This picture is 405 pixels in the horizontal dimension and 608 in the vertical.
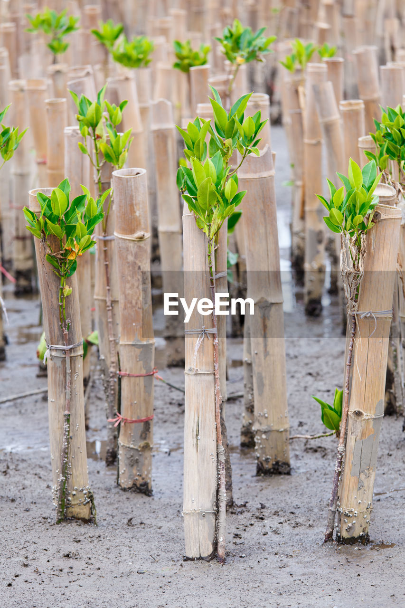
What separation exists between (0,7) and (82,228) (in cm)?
709

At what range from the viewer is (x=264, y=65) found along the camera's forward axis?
8133mm

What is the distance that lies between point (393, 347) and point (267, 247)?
31.3 inches

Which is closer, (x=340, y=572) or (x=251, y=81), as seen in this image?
(x=340, y=572)

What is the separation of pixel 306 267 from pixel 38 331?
1.70m

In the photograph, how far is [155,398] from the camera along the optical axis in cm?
353

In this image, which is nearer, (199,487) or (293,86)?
(199,487)

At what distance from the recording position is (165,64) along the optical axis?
16.7 ft

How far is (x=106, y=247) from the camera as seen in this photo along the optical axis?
105 inches

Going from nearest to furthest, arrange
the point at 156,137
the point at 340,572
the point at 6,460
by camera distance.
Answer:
the point at 340,572 < the point at 6,460 < the point at 156,137

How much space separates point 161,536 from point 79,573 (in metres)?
0.35

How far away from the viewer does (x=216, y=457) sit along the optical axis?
2.06 meters

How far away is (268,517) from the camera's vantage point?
7.94ft

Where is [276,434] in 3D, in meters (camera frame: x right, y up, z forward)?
(0.28, -0.50, 2.66)

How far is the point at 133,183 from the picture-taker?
2.33m

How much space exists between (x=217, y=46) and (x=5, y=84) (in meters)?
1.94

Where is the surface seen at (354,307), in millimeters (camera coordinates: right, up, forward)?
(448, -9, 2059)

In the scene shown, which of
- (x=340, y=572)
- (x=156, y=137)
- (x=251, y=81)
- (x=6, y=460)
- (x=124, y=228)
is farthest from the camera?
(x=251, y=81)

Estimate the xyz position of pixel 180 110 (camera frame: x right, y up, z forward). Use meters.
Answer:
(-0.17, 1.50, 5.45)

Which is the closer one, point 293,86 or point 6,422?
point 6,422

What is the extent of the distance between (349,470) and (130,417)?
83cm

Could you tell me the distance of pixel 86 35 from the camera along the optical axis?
625 centimetres

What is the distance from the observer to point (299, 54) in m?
4.57
